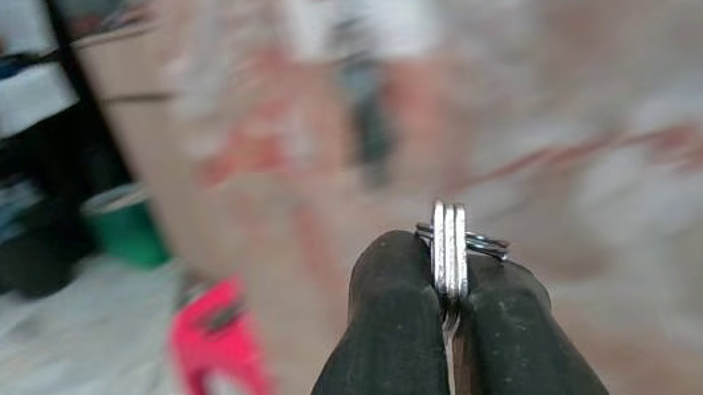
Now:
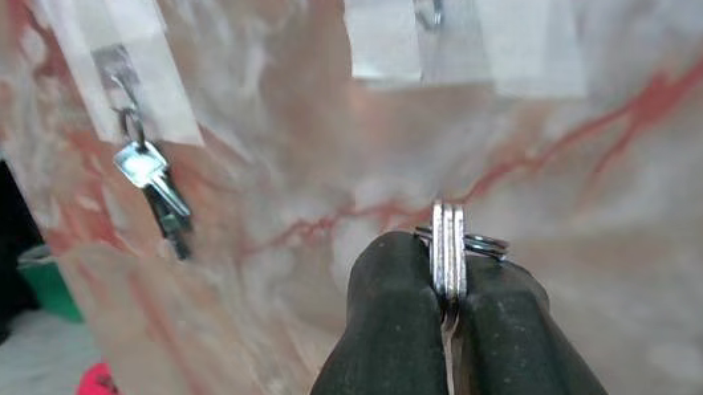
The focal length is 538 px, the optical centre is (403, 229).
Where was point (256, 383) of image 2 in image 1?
hidden
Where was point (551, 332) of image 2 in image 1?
on the gripper
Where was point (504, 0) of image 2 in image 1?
out of view
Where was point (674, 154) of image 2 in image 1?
out of view
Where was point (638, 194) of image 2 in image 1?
out of view
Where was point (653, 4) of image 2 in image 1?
out of view
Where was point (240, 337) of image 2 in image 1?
hidden
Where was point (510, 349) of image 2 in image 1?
on the gripper
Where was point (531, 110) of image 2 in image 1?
out of view
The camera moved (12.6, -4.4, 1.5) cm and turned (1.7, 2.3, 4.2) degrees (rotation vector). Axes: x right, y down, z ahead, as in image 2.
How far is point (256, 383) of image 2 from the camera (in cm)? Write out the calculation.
Match in image 1: hidden, so can't triangulate
Depth by eye ≈ 38.6 cm
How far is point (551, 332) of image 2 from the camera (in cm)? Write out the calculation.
Match in image 1: it moves with the camera, so can't triangulate
Depth by eye ≈ 6.9 cm
